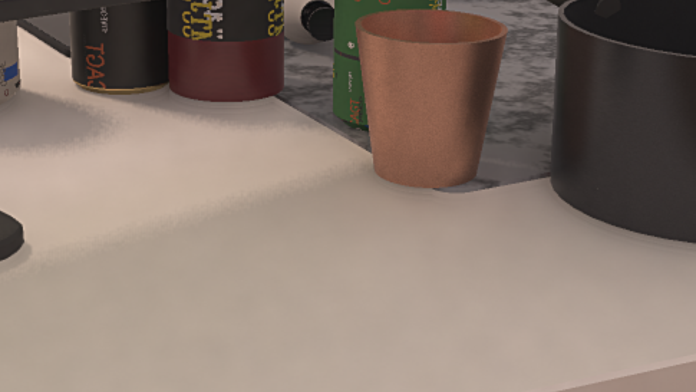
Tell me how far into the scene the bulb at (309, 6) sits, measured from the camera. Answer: It's about 36.9 inches away.
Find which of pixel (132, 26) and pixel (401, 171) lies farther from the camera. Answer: I think pixel (132, 26).
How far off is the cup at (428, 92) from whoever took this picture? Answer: The cup at (428, 92) sits about 26.3 inches away.
